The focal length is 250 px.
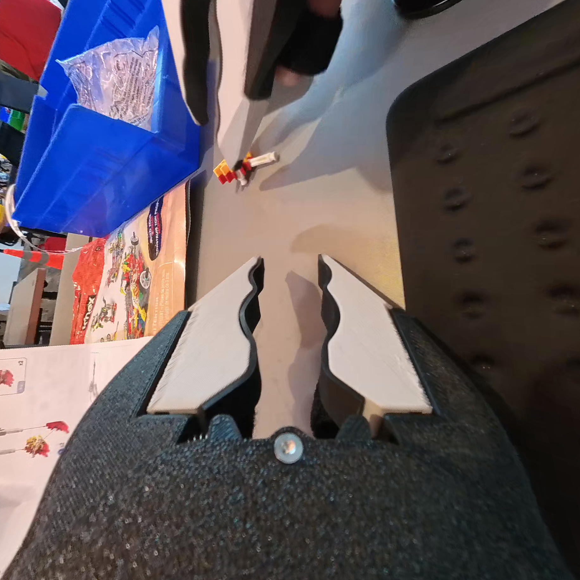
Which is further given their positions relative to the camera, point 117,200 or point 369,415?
point 117,200

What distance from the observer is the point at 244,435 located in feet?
0.57

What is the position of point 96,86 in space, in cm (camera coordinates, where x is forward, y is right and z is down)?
(29.5, -22.4, -23.6)

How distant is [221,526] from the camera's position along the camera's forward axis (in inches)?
1.67

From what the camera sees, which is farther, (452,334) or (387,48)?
(387,48)

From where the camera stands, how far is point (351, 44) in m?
0.17

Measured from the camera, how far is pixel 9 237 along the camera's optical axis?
3740 millimetres

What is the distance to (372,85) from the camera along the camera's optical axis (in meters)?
0.15

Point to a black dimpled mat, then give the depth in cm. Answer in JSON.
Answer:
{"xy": [499, 211], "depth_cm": 9.2}

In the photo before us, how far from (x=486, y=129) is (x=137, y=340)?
0.31 meters

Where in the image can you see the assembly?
[243, 169]

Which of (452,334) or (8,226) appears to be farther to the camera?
(8,226)

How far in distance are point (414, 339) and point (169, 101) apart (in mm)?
276

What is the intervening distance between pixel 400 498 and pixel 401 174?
121 millimetres

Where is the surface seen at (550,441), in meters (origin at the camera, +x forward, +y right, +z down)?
(0.076, 0.079, 0.046)

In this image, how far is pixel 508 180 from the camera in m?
0.09

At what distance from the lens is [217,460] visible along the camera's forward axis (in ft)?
0.17

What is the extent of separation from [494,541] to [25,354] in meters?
0.45

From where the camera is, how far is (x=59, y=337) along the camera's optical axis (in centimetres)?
49.3
